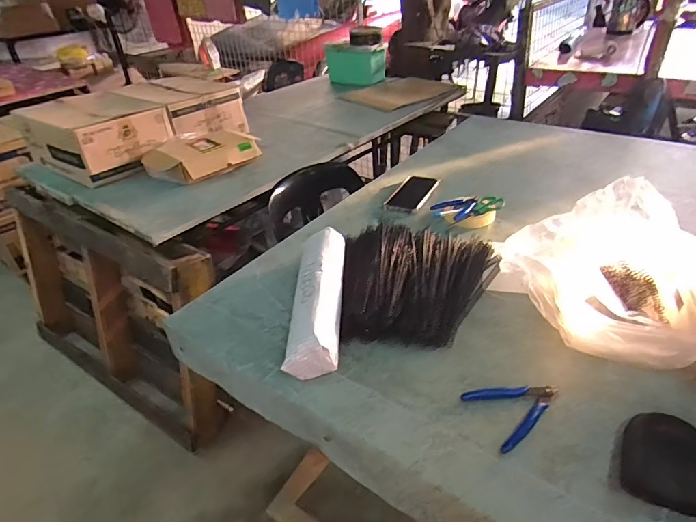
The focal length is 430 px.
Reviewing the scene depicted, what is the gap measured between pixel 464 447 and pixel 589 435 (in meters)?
0.152

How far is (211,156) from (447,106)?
1.564 meters

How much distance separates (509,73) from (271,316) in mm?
2127

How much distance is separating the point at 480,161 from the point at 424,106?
103.3 cm

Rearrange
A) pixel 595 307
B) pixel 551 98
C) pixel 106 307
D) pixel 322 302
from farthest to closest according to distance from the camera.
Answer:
pixel 551 98, pixel 106 307, pixel 322 302, pixel 595 307

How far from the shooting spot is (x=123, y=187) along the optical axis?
1.505 metres

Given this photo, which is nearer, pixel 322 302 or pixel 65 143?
pixel 322 302

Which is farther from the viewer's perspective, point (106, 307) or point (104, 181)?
point (106, 307)

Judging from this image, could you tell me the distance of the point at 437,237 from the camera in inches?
31.99

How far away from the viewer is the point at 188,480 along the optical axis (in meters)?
1.374

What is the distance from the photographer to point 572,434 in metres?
0.508

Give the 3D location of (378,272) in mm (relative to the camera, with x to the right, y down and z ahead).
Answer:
(50, 19, 689)

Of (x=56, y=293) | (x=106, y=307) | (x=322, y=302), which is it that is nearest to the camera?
(x=322, y=302)

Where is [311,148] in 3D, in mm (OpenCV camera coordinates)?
(-134, -424, 1649)

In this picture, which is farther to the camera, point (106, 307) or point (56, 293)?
point (56, 293)

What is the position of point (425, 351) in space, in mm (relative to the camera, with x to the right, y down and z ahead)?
(112, 129, 610)

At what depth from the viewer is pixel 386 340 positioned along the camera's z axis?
0.627m

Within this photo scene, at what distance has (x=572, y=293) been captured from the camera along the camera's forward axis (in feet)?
1.897

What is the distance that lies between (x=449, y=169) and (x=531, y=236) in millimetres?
508

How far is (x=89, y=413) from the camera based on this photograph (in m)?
1.644

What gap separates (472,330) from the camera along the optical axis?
0.652 m

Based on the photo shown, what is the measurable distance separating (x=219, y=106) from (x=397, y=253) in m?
1.352

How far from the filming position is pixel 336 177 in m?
1.376
